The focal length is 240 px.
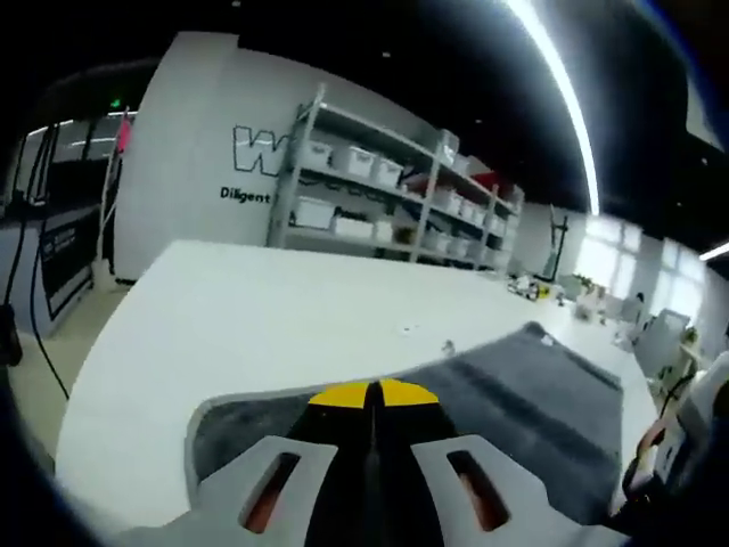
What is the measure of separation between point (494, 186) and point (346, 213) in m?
2.435

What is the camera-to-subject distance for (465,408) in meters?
0.234

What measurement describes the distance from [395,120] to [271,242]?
2.278 metres

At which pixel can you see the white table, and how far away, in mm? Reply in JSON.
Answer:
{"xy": [262, 331], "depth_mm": 306}

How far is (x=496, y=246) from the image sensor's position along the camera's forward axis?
14.895ft

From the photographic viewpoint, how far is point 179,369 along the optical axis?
0.579 ft

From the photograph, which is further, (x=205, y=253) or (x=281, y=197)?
(x=281, y=197)

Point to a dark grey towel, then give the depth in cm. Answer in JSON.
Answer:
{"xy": [513, 393], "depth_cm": 26.8}

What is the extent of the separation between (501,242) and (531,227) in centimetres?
141.9

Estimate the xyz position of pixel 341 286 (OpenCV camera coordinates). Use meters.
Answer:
(-0.068, 0.034, 0.589)

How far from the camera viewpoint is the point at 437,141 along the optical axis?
2488mm

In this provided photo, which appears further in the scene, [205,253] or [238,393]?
[205,253]

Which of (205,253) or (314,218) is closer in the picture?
(205,253)

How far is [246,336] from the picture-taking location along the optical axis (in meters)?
0.280

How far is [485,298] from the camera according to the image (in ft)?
2.783

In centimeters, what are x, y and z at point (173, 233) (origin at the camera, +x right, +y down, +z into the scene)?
(-189.1, -38.4, 175.4)

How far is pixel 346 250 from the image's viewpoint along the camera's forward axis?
2.965 metres

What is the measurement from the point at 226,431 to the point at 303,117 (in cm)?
256.4

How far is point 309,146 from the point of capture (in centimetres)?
189.6
